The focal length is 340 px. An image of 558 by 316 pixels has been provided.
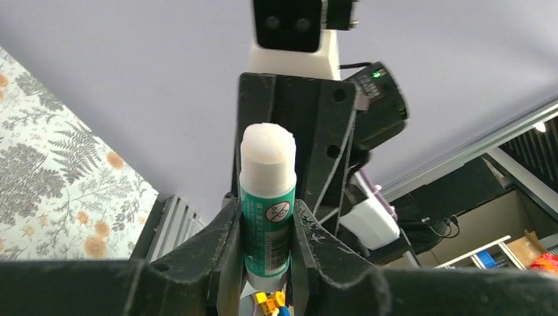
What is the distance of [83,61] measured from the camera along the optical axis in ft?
2.152

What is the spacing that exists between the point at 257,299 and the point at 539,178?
4.676 metres

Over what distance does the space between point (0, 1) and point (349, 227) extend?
724 millimetres

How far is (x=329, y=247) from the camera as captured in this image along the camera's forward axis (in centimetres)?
8.9

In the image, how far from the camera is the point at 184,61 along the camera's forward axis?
670 mm

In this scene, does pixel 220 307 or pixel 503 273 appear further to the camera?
pixel 220 307

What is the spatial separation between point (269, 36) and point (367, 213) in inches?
11.01

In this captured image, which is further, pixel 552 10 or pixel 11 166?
pixel 552 10

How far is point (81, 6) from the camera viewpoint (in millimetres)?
610

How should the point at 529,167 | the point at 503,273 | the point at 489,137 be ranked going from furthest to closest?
the point at 529,167 > the point at 489,137 > the point at 503,273

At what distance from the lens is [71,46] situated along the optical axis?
2.102ft

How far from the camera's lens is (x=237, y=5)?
0.624 m

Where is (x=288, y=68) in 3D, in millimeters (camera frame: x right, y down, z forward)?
(6, -58, 219)

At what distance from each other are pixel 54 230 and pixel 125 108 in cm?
30.4

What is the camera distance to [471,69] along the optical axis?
27.43 inches

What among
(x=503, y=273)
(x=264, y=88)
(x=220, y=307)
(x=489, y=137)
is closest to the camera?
(x=503, y=273)

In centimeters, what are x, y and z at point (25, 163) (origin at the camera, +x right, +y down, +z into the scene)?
(-40.2, 0.8, 51.6)

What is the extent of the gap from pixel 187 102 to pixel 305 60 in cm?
54.3

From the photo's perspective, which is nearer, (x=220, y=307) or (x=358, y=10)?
(x=220, y=307)

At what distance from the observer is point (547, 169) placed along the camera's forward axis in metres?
3.971

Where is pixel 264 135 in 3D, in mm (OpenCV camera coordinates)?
(-4, -7, 106)

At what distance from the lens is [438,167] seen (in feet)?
2.624

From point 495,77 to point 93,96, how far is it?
843 millimetres
